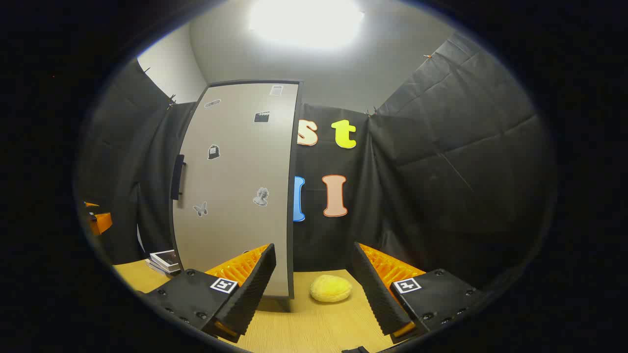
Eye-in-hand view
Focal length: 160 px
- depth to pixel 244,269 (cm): 9.0
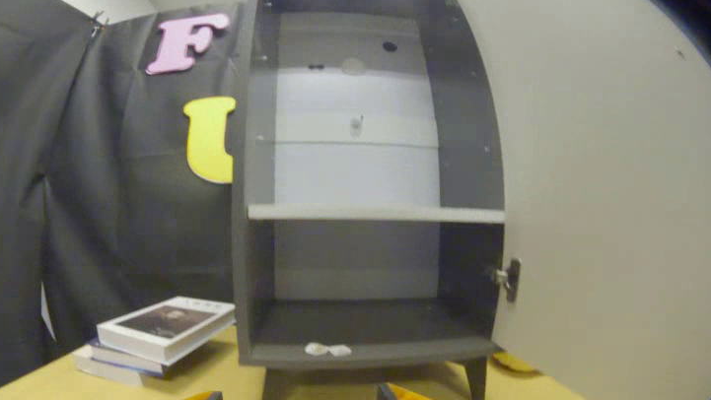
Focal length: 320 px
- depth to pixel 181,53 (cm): 93.3
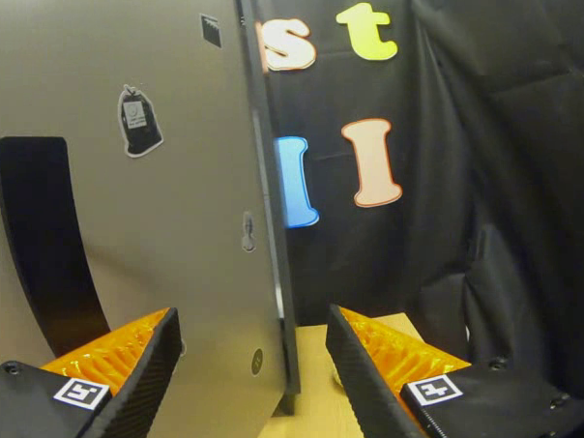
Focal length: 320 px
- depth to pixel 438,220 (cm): 94.0
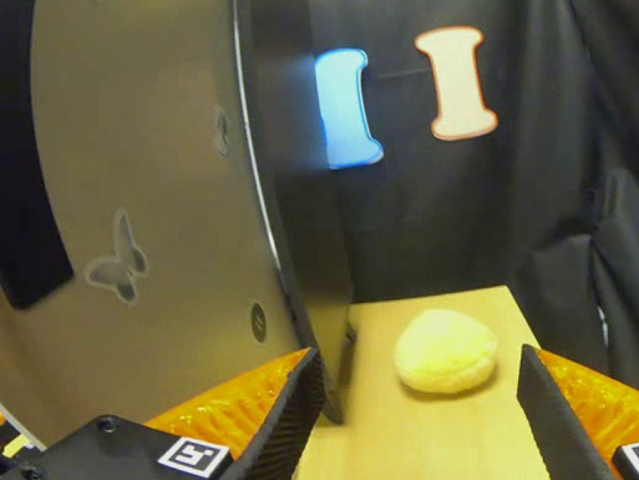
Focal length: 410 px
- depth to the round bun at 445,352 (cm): 52.9
